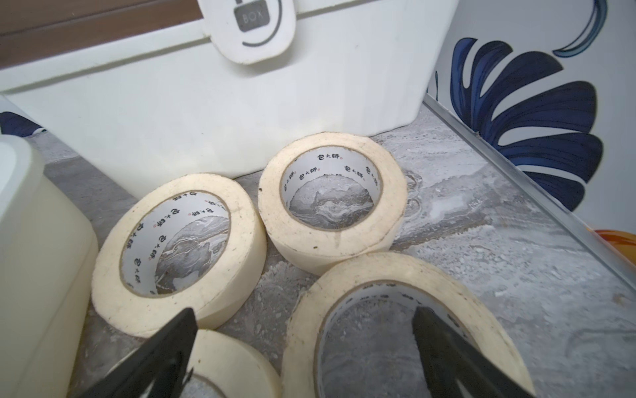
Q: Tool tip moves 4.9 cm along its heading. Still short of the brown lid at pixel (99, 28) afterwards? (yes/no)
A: Yes.
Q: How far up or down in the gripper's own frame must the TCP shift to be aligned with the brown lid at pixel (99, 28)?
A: 11.0 cm up.
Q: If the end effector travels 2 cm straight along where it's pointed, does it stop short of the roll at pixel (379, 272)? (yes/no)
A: Yes.
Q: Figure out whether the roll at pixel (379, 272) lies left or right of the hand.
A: right
